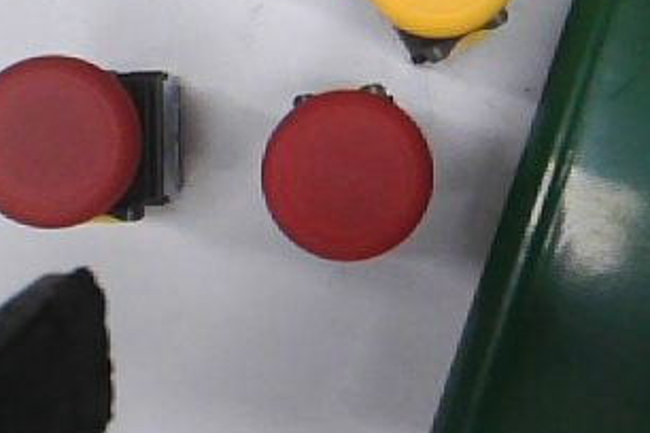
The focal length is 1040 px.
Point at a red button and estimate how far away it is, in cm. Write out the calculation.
Location: (52, 130)
Endpoints: (53, 56), (53, 226)
Span in the image = 226 - 56 = 170 px
Actual span ≈ 3.7 cm
Depth = focal length × actual span / span in the image = 1040 × 3.7 / 170 = 22.6 cm
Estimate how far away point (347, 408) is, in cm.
30.2
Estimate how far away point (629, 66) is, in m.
0.240
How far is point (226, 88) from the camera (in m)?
0.306
